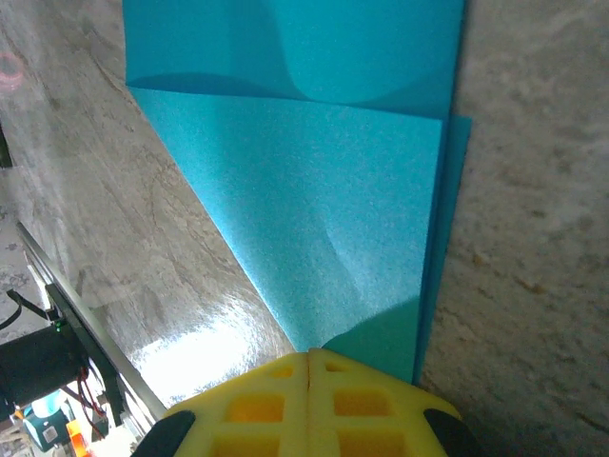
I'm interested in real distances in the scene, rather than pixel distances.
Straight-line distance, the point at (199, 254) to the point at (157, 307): 2.6 inches.
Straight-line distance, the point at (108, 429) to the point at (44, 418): 21.0 inches.
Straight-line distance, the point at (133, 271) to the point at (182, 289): 2.2 inches.
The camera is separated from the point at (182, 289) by 5.8 inches.
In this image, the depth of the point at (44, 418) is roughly 29.4 inches.
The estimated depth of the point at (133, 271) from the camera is 7.4 inches.
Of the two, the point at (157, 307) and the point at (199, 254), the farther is the point at (157, 307).
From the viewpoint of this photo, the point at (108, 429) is 14.6 inches away.
